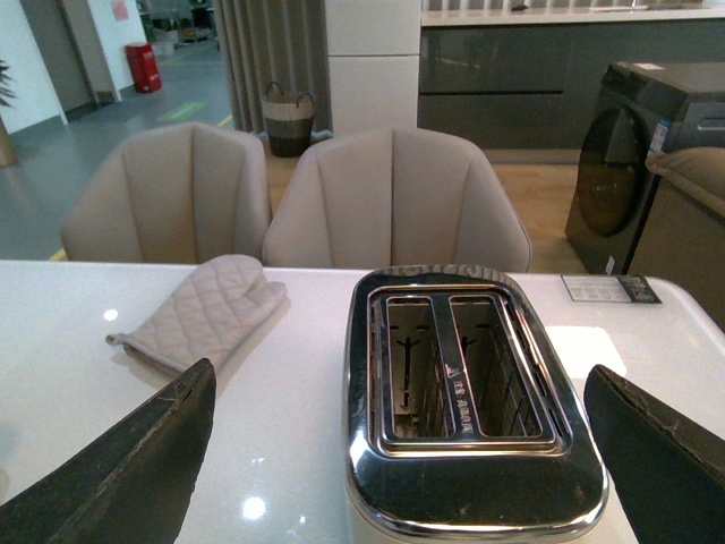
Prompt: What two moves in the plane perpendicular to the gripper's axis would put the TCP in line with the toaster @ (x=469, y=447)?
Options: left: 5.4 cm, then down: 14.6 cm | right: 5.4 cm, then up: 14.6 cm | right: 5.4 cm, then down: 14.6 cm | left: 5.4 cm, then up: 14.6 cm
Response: right: 5.4 cm, then down: 14.6 cm

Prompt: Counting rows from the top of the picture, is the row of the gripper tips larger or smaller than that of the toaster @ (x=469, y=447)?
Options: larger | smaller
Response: smaller

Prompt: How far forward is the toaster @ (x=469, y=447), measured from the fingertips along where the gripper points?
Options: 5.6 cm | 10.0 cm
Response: 10.0 cm

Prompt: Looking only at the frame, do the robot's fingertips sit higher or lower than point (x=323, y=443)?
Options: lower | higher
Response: higher

